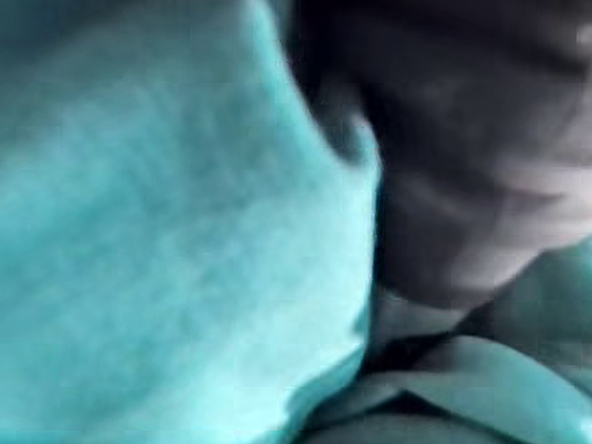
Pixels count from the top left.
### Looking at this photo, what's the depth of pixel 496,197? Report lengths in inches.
2.3 in

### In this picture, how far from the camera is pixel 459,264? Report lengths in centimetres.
6.5 cm

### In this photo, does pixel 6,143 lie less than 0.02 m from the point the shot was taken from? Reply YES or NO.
NO

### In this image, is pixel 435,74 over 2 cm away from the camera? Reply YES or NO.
YES

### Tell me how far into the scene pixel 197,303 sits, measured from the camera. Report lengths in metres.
0.055 m

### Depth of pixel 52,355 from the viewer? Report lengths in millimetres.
51 mm

